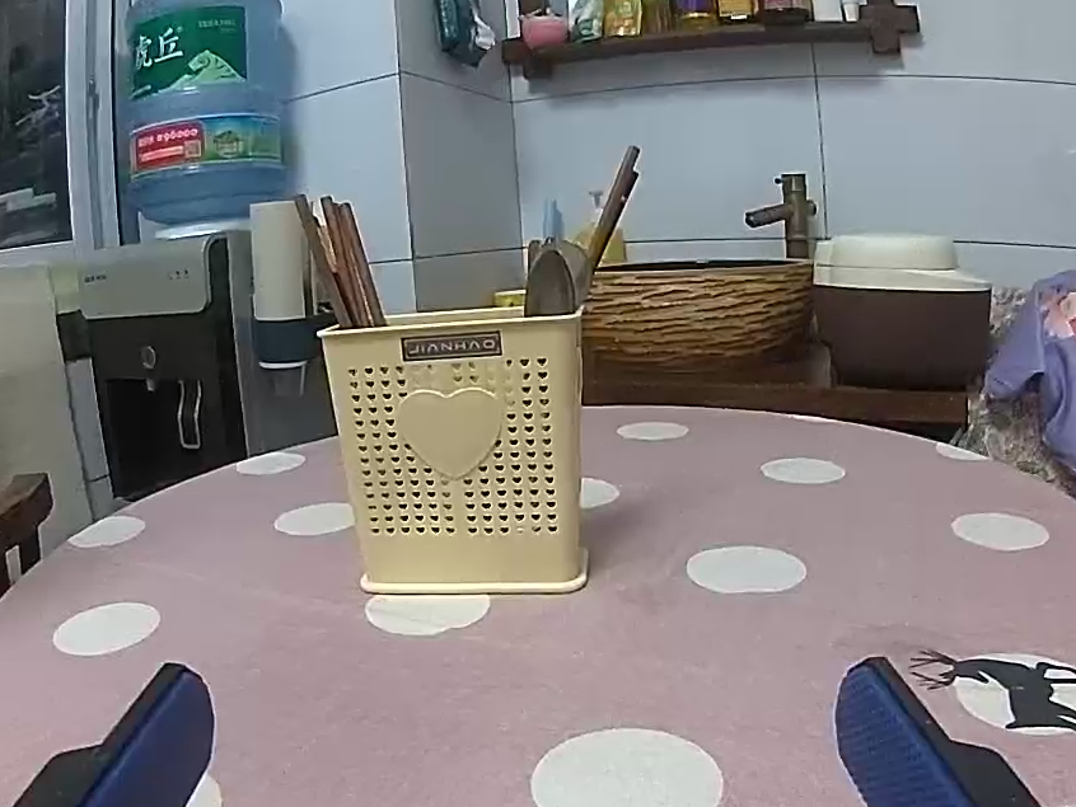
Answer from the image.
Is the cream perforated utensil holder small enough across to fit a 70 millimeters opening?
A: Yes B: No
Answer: B: No
